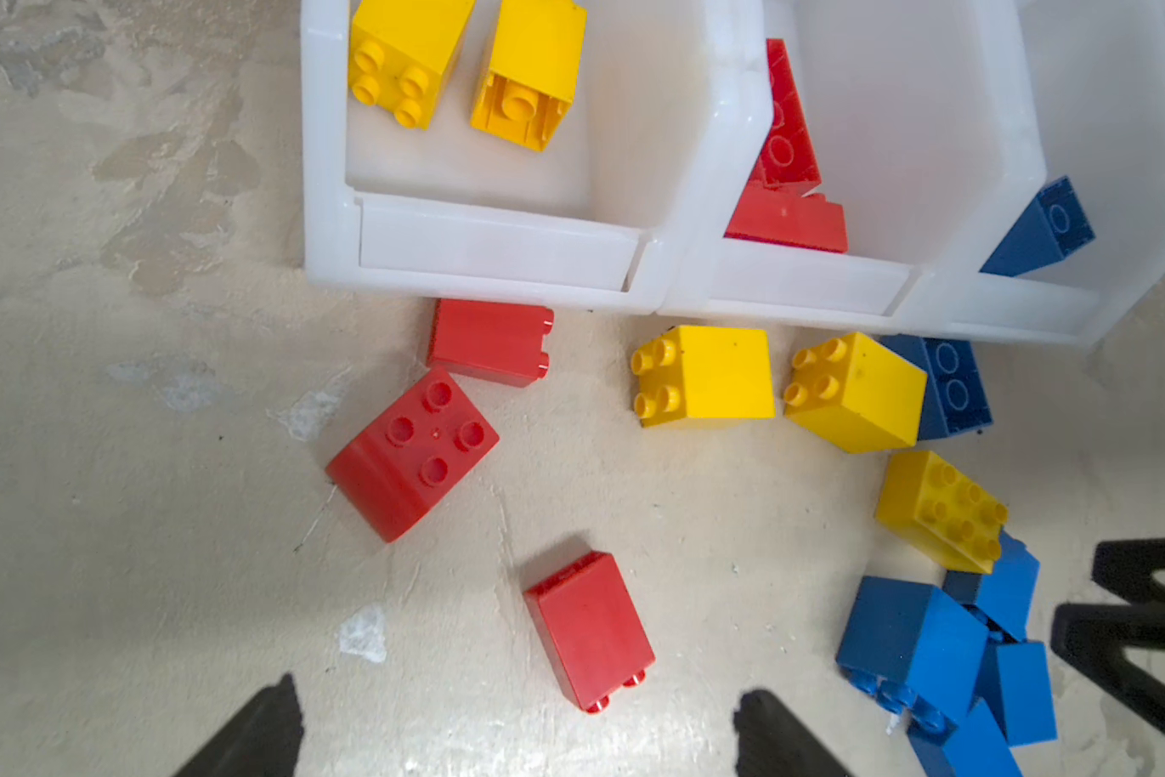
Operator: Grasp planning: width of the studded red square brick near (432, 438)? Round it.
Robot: About 3 centimetres
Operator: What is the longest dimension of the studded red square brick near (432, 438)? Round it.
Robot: About 5 centimetres
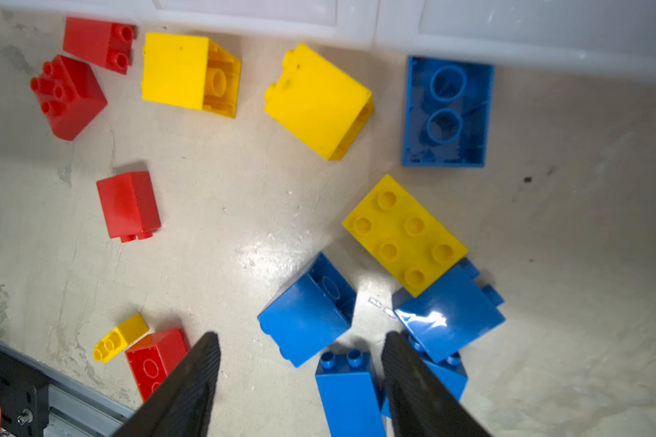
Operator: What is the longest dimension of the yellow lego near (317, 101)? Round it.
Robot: About 5 centimetres
